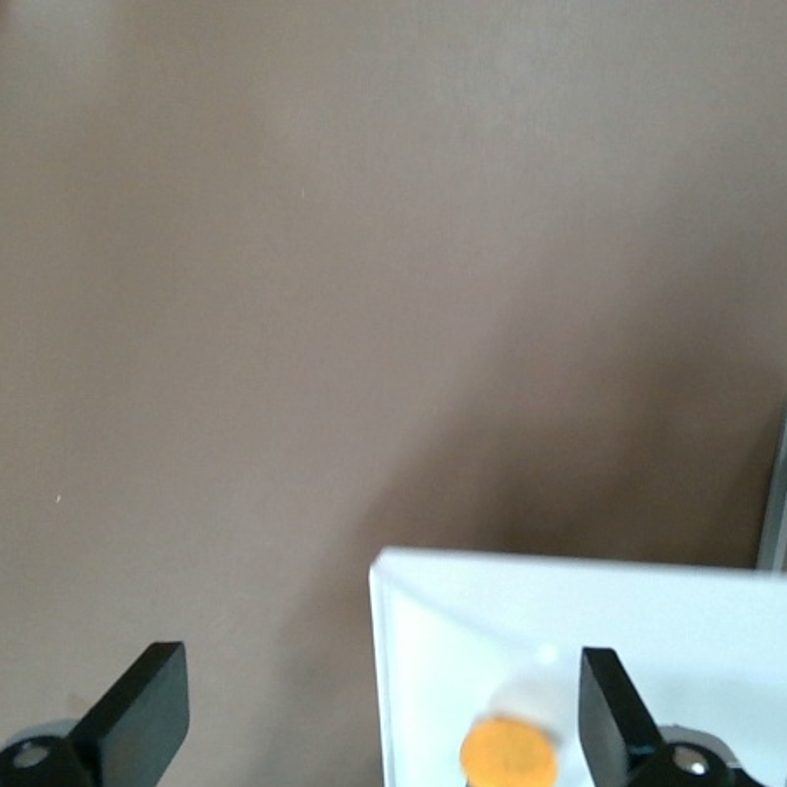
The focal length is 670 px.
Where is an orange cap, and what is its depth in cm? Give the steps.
Position in the image: (506, 761)
Edge pixels: (463, 748), (555, 774)
Apparent span = √((555 - 463)² + (774 - 748)²) = 96 px
Actual span ≈ 3.7 cm
Distance = focal length × actual span / apparent span = 670 × 3.7 / 96 = 25.8 cm
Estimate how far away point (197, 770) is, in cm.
62.3
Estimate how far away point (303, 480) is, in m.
0.503
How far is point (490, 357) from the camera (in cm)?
44.8
